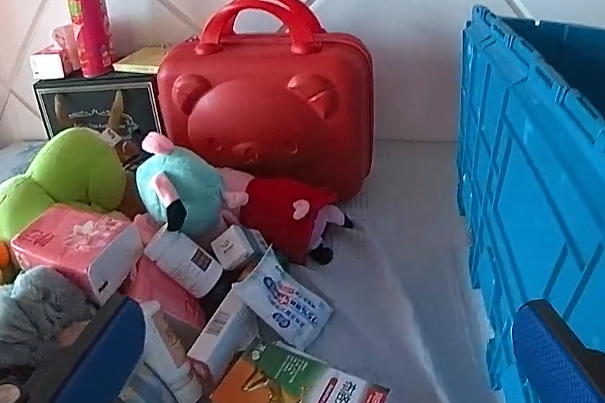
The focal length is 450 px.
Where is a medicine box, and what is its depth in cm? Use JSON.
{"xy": [303, 402], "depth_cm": 36.0}
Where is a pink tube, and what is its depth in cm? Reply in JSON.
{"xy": [91, 17], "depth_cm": 62.8}
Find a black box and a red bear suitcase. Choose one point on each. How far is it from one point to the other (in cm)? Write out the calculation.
Black box: at (94, 109), depth ~ 69.8 cm
Red bear suitcase: at (267, 109), depth ~ 55.6 cm
Gap in the image plane ~ 32.8 cm
Depth gap = 69.8 - 55.6 = 14.2 cm
Distance = sqrt(gap in the image plane**2 + depth gap**2) = sqrt(32.8**2 + 14.2**2) = 35.7 cm
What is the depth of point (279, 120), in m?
0.561
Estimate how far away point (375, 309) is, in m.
0.481
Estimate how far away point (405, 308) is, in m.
0.476
